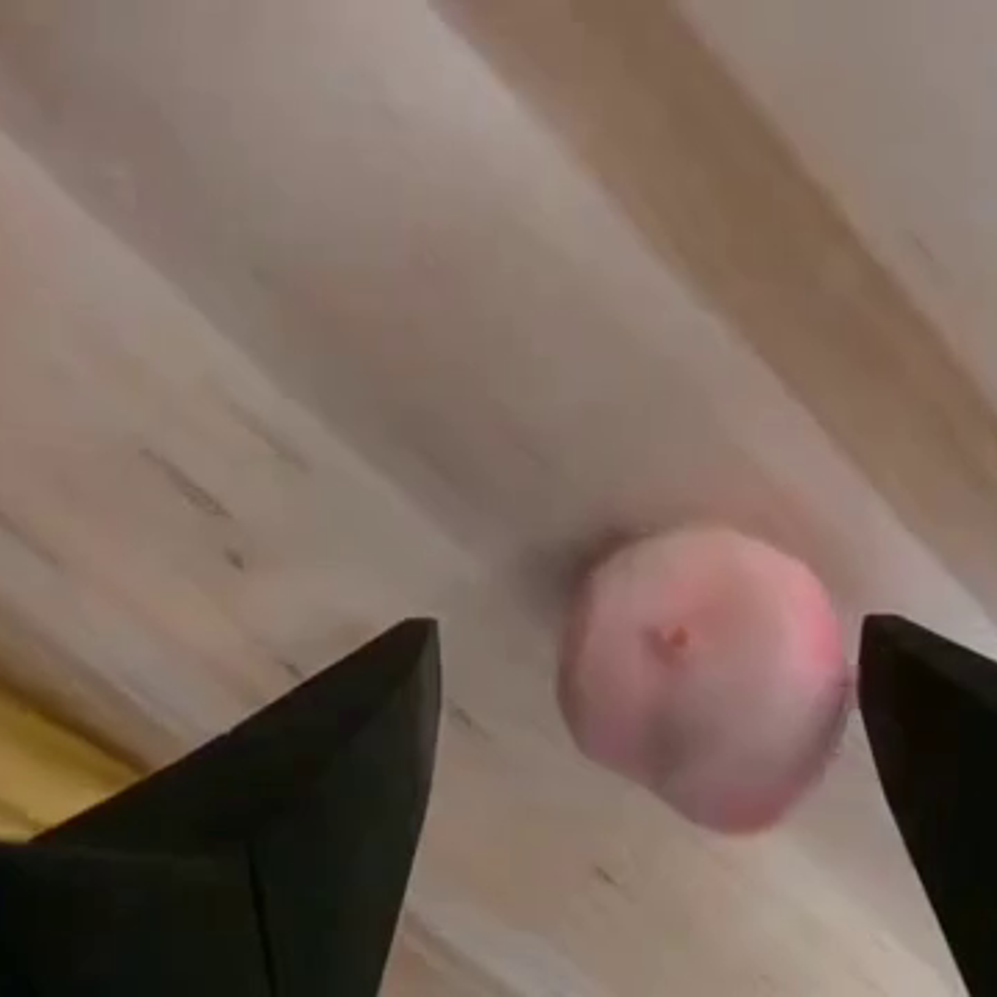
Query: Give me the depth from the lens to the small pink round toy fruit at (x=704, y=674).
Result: It's 90 millimetres away.
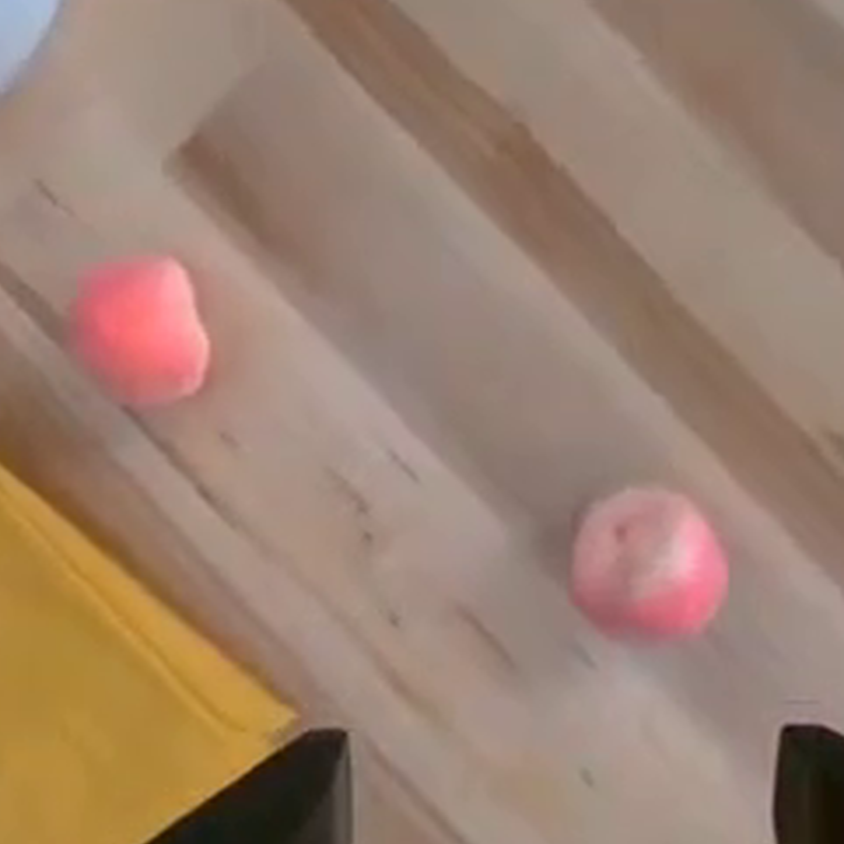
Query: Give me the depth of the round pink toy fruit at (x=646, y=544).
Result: It's 224 millimetres away.
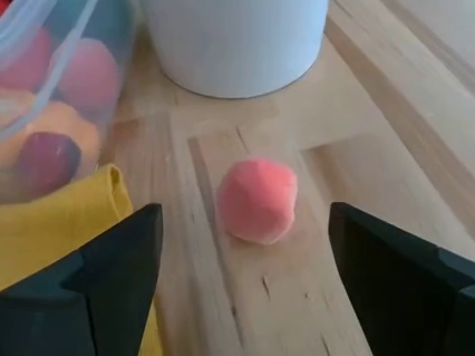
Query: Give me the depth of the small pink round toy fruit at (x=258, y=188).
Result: It's 126 millimetres away.
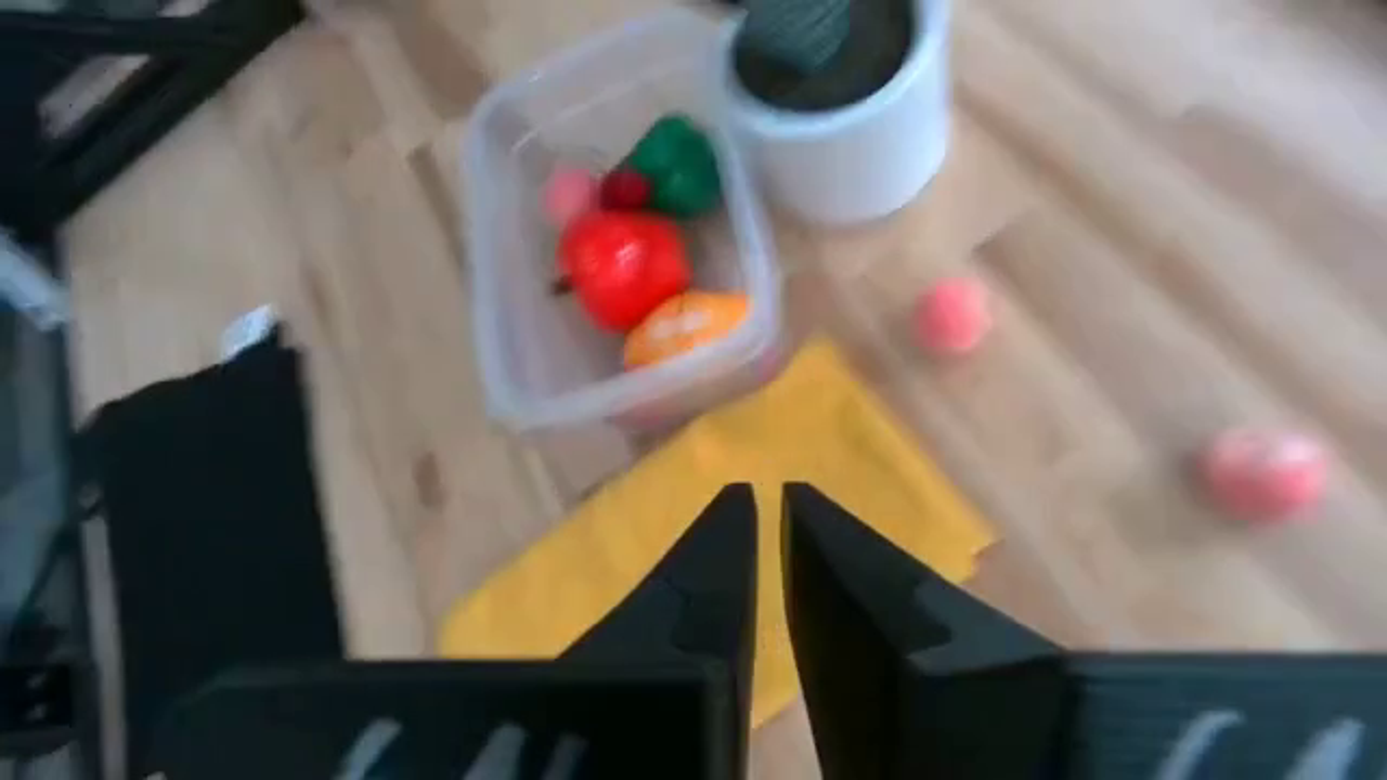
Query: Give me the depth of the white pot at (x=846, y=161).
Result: It's 290 millimetres away.
